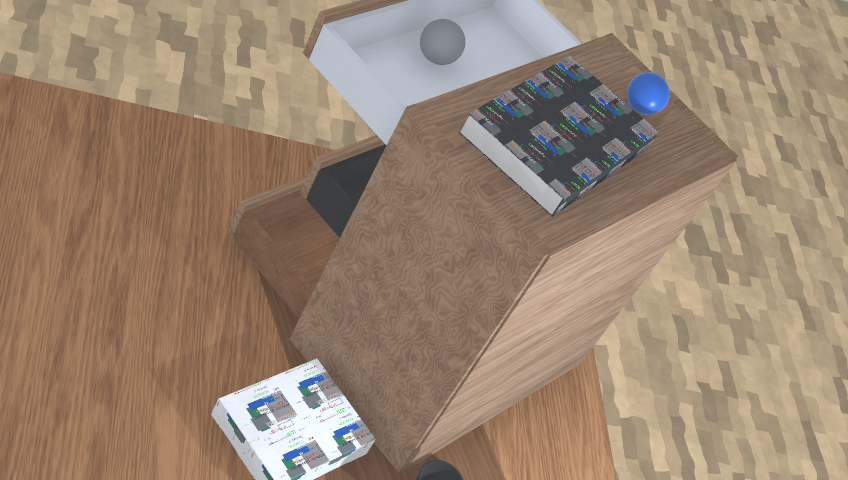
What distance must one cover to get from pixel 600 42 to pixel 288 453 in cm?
71.3

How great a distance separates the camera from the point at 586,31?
4.425 meters

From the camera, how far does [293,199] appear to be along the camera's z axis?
2068 millimetres

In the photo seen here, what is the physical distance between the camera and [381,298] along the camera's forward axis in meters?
1.804

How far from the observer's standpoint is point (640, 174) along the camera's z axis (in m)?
1.738

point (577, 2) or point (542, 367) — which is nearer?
point (542, 367)

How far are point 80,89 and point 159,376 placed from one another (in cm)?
172.3

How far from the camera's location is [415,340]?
178.2 cm

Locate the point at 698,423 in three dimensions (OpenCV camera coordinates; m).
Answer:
(0.700, 0.468, 3.451)

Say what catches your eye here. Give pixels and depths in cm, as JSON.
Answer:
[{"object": "box", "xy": [293, 425], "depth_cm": 183.7}, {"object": "book", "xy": [558, 134], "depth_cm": 167.2}]

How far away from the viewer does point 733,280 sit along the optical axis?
3.874 m

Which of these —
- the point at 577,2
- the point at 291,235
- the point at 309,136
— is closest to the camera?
the point at 291,235

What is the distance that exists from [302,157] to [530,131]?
2.217 feet

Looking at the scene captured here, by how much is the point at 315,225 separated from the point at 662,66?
2577mm

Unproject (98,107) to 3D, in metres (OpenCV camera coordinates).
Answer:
(-0.516, -0.210, 2.146)

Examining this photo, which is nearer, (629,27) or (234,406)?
(234,406)

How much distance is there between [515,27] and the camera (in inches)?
78.92

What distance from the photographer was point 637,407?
3.407m
